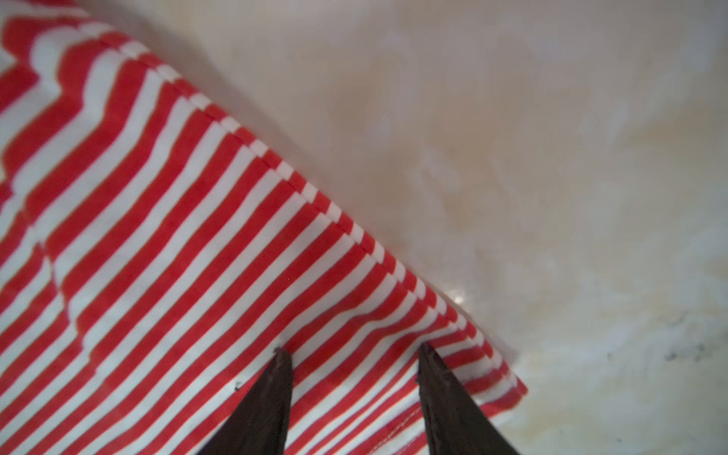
- point (176, 223) z distance from camera: 8.1 centimetres
- depth at point (639, 122): 7.5 centimetres
- camera-to-point (175, 357) distance: 9.4 centimetres
- direct distance point (619, 190)–point (568, 290): 3.4 centimetres
